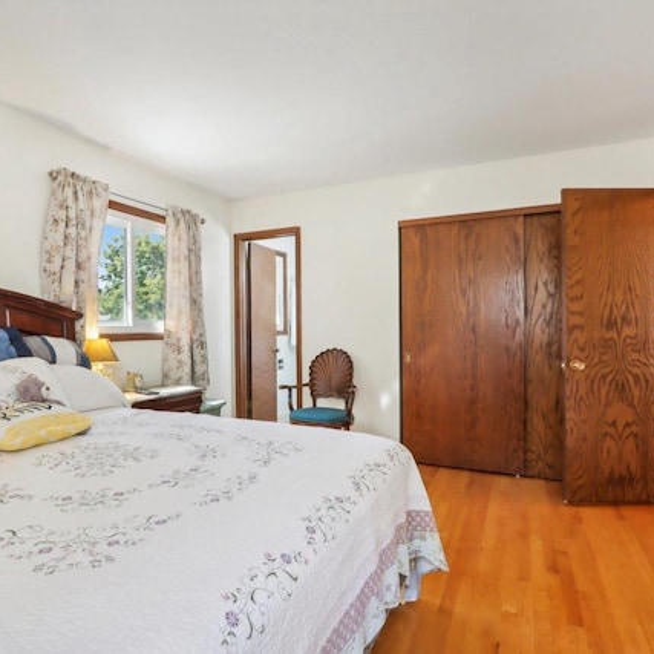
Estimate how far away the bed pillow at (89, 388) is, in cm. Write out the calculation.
Edges: (50, 366), (128, 405)
Physical size ~ 45.3 cm
Size in pixels = sqrt((128 - 50)**2 + (405 - 366)**2) = 87 px
Focal length ~ 460 px
Distance = focal length * physical size / size in pixels = 460 * 45.3 / 87 = 239.5 cm
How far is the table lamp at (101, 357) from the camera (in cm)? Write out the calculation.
Edges: (93, 337), (110, 377)
Physical size ~ 28.9 cm
Size in pixels = sqrt((110 - 93)**2 + (377 - 337)**2) = 43 px
Distance = focal length * physical size / size in pixels = 460 * 28.9 / 43 = 309.2 cm
